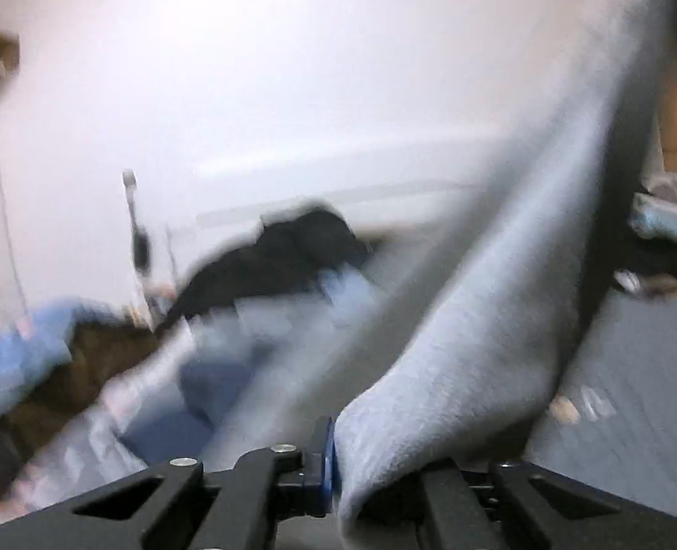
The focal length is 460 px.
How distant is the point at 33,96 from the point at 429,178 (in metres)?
2.115

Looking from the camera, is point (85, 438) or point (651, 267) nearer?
point (85, 438)

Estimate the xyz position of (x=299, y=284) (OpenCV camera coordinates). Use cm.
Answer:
(-11.4, 2.8, 135.6)

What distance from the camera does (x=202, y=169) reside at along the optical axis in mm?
2022

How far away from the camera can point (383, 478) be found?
3.56 inches

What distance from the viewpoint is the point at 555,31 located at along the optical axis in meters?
1.887

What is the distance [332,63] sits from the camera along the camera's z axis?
77.16 inches

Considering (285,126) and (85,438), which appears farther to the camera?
(285,126)

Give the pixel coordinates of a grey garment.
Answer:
[491, 289]

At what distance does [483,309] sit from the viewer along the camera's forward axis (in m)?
0.106

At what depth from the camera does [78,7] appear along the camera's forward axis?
190.7 cm

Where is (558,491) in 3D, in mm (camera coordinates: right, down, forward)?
(42, 41, 74)

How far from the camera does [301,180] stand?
199.7 cm

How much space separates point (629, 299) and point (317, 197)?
4.448 feet

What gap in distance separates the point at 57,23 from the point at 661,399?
2.902 meters

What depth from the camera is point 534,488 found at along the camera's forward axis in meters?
0.078

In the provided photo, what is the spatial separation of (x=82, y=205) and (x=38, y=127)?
0.537 metres

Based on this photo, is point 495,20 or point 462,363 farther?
point 495,20
